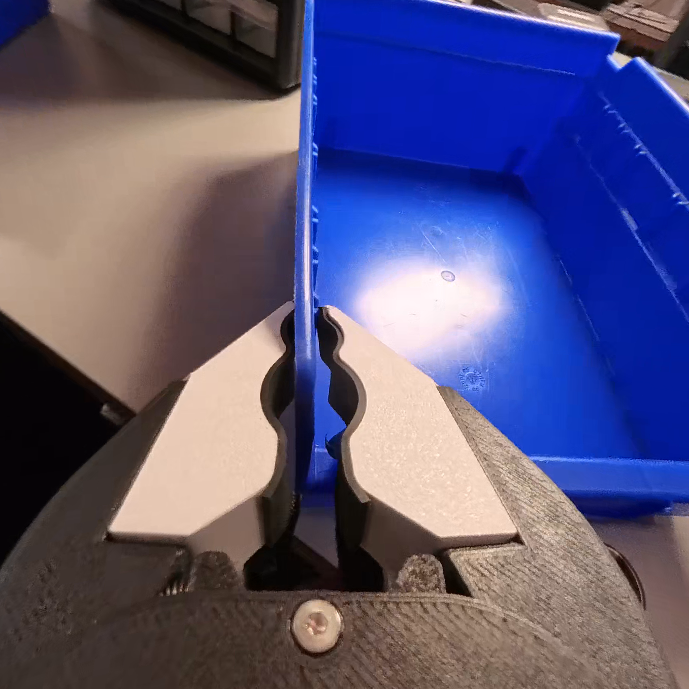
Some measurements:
camera range to pixel (x=607, y=335):
26cm.
pixel (x=543, y=385) vs pixel (x=451, y=171) closest:
Pixel (x=543, y=385).
d(pixel (x=607, y=335), pixel (x=462, y=125)):
19cm.
pixel (x=177, y=13) to pixel (x=543, y=385) straight line:
44cm.
camera range to pixel (x=192, y=221):
26cm.
pixel (x=177, y=13)/pixel (x=456, y=421) farther from lens:
Pixel (x=177, y=13).
